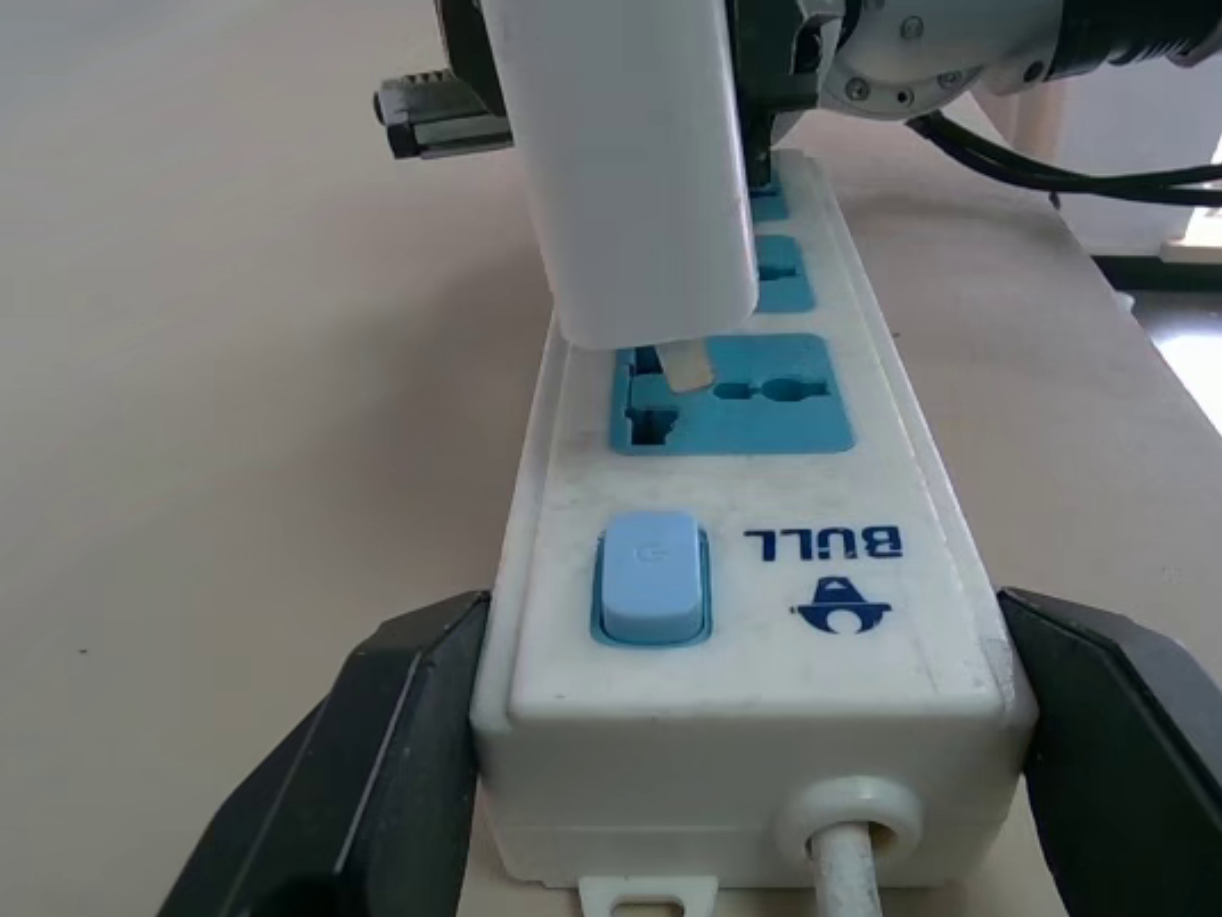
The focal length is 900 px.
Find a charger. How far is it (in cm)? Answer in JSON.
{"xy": [630, 160], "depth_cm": 8.9}
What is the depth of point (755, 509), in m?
0.11
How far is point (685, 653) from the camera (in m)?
0.10
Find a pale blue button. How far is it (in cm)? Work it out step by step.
Pixel: (653, 578)
Edge pixels: (596, 579), (707, 579)
Span in the image = 707 - 596 = 111 px
Actual span: about 1.2 cm
Depth = focal length * actual span / span in the image = 900 * 1.2 / 111 = 9.7 cm
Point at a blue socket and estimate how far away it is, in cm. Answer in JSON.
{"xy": [735, 395], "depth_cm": 13.8}
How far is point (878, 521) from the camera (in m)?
0.11
